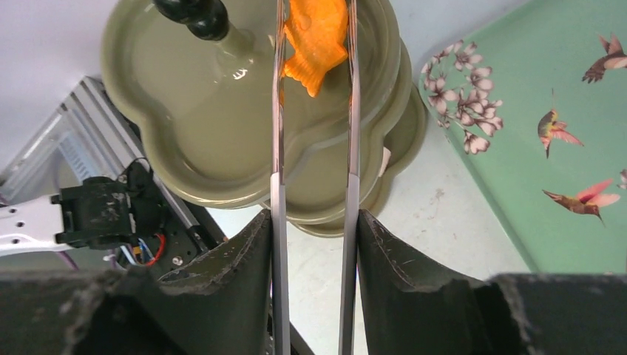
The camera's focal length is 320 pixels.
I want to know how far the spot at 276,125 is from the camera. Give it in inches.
Around 5.7 inches

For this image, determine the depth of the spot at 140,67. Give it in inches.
Around 8.9 inches

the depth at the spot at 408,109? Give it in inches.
Around 16.4 inches

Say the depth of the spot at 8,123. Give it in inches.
Around 22.2 inches

